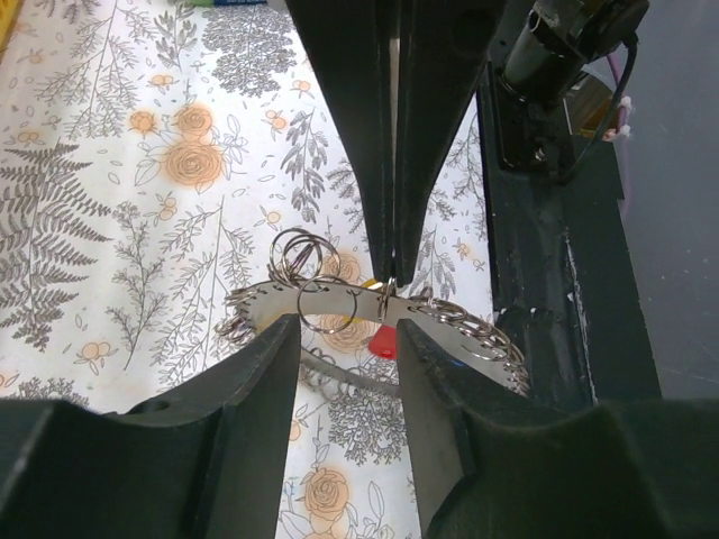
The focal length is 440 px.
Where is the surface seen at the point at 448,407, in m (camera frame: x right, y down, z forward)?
(0.017, 0.023, 0.074)

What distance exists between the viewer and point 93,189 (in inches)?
12.46

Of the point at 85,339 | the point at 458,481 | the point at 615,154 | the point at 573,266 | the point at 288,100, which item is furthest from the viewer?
the point at 615,154

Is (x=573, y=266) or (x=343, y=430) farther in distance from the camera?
(x=573, y=266)

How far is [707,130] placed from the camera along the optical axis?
17.22 inches

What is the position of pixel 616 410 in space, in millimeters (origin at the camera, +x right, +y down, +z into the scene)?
(20, 11, 33)

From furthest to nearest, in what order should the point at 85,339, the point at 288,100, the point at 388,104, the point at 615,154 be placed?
the point at 615,154 → the point at 288,100 → the point at 85,339 → the point at 388,104

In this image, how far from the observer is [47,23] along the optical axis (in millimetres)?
369

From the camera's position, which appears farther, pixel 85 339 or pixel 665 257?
pixel 665 257

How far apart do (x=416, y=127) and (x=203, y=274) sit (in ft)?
0.778

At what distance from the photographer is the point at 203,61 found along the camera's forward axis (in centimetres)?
37.8

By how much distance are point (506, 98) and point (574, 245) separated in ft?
0.495

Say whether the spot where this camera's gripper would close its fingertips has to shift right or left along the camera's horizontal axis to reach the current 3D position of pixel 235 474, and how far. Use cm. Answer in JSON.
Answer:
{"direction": "left", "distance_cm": 1.7}

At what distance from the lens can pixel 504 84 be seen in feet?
1.334

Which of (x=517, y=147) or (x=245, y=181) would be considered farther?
(x=517, y=147)

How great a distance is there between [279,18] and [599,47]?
0.907ft

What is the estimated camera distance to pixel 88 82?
0.352m

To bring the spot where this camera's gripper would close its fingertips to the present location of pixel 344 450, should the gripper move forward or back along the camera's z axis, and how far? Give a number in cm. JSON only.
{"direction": "forward", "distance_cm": 12.3}

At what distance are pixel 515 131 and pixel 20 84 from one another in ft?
1.342

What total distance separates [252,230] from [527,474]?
0.295 m

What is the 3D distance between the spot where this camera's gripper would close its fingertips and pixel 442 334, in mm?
37

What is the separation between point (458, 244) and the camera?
34.3 cm

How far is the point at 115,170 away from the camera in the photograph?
0.325 m

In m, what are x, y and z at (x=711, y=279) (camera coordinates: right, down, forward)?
(0.304, 0.005, 0.367)

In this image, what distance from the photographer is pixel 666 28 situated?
0.494m

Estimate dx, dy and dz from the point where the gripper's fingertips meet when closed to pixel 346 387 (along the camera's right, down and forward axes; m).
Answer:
(-0.001, 0.057, 0.139)

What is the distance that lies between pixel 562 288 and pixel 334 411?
0.201 meters
